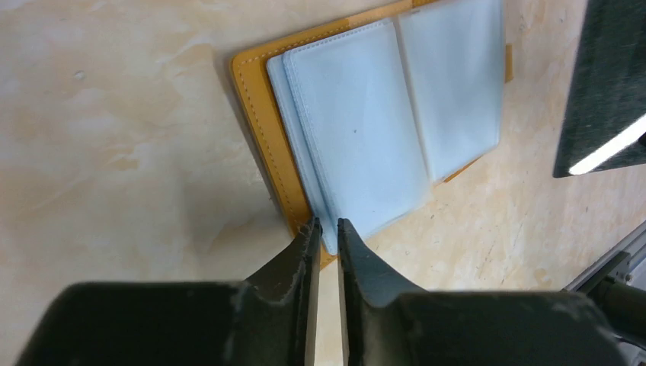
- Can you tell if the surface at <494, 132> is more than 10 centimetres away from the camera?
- Yes
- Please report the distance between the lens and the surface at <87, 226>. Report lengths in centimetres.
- Estimated at 10.7 centimetres.
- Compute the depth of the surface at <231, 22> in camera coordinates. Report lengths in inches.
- That's 4.8 inches.
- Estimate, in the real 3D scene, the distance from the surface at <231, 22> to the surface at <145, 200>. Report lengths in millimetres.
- Straight line: 72 millimetres.
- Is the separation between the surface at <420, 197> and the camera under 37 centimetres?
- Yes
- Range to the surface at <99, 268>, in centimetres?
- Around 11.2 centimetres.
